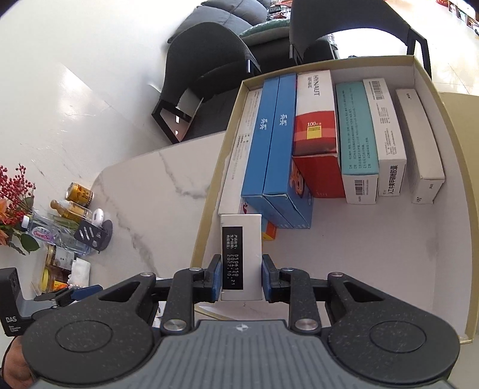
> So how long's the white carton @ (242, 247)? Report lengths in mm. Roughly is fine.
Approximately 53 mm
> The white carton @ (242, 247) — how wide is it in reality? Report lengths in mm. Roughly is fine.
Approximately 23 mm
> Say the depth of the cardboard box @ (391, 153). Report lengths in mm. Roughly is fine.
Approximately 180 mm
